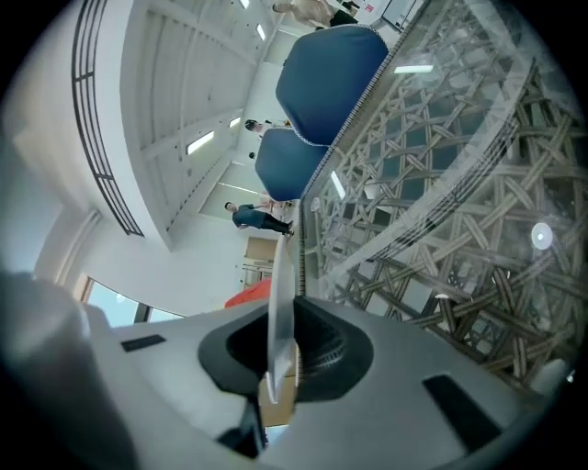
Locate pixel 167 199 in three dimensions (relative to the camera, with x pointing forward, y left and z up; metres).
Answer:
(2.417, 2.798, 0.718)

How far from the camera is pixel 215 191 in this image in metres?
4.30

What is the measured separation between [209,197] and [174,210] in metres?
1.36

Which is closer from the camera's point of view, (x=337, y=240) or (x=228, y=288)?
(x=337, y=240)

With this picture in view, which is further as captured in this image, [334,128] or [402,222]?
[334,128]

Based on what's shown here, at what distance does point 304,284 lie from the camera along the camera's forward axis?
250mm

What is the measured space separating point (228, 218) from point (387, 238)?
13.831ft

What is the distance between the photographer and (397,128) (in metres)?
0.12

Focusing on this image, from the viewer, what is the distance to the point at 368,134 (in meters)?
0.17

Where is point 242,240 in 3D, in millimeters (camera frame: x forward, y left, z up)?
(3538, 1355, -244)

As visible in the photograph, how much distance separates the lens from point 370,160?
0.547 ft

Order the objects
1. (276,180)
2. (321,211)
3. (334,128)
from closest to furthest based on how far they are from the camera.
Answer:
(321,211) < (334,128) < (276,180)

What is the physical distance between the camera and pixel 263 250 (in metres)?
3.50

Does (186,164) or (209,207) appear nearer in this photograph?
(186,164)

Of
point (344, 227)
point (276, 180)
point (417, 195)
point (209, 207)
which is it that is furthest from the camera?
point (209, 207)

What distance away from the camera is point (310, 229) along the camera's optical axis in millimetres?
294

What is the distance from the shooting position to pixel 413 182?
104mm

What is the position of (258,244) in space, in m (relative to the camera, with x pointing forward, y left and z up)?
(3.561, 0.907, -0.339)

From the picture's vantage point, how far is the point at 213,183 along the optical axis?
4348 mm

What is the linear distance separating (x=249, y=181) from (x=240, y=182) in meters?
0.40

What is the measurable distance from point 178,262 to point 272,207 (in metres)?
3.14

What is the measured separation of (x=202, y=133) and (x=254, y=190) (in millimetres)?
2666

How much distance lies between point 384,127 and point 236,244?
3.67 meters
